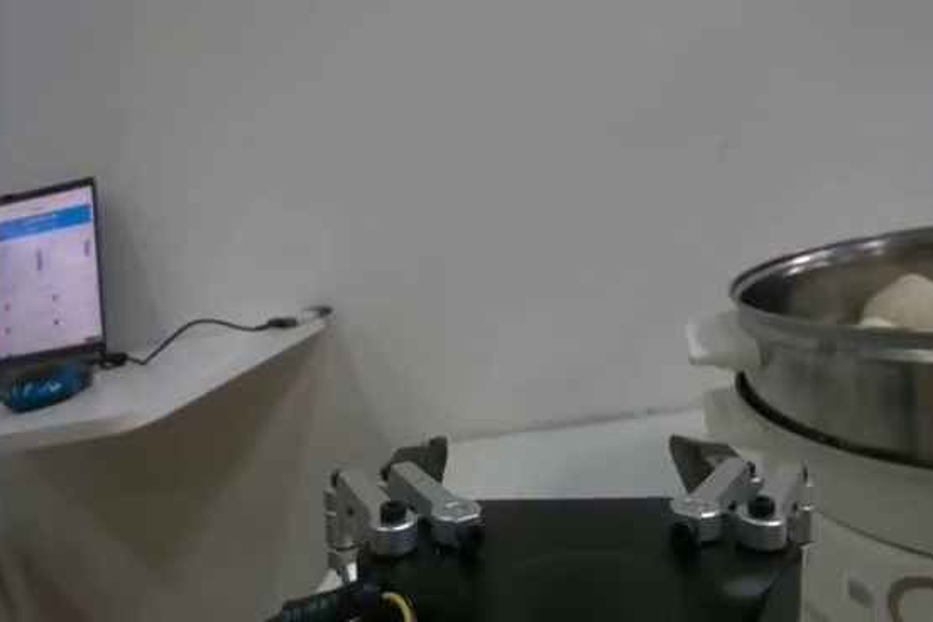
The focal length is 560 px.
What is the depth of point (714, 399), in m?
0.415
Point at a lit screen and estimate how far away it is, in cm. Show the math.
Location: (48, 272)
Edges: (35, 191), (45, 355)
Span in pixels = √((45 − 35)² + (355 − 191)²) = 164 px
Actual span ≈ 21.8 cm
Depth = focal length × actual span ÷ span in pixels = 560 × 21.8 ÷ 164 = 74.4 cm
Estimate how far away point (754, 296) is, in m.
0.434
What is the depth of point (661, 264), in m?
0.698
